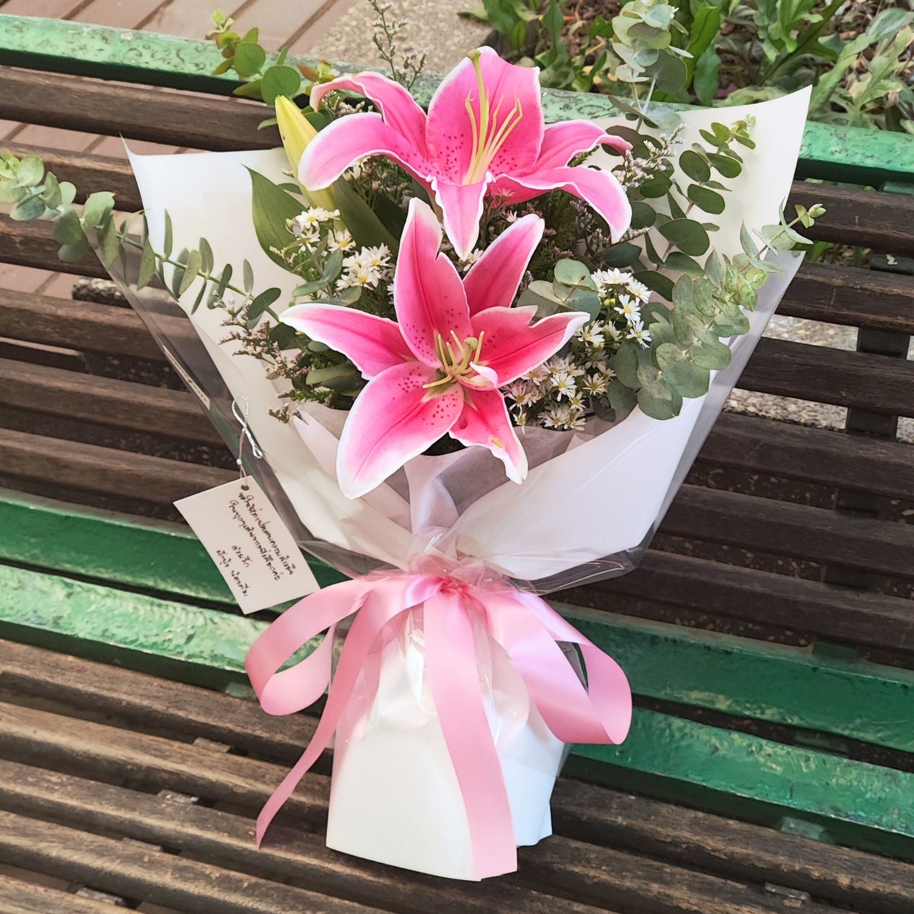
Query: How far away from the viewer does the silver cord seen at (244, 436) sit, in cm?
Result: Its depth is about 91.8 cm.
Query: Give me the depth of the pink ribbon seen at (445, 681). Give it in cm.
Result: Roughly 89.9 cm.
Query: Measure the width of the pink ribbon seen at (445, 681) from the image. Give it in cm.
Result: I'd estimate 24.4 cm.
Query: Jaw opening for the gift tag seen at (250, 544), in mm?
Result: 52 mm, roughly.
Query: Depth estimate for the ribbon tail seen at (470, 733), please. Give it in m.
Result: About 0.897 m from the camera.
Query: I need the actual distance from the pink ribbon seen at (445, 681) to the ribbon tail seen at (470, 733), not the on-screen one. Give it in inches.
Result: approx 1.4 in
